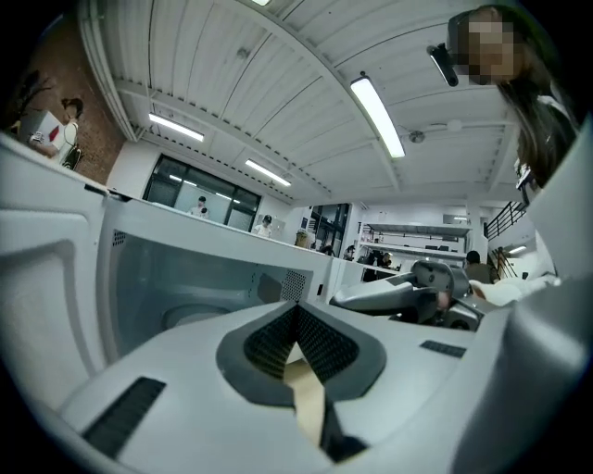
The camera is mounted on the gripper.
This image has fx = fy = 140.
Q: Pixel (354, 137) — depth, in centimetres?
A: approximately 211.3 cm
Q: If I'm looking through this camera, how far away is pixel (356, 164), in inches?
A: approximately 111.3 in
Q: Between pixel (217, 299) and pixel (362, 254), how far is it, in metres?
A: approximately 3.318 m
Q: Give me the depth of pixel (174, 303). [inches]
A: approximately 10.5 in
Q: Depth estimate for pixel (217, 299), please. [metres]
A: approximately 0.370 m
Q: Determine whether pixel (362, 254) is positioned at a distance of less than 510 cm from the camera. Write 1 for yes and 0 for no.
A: 1
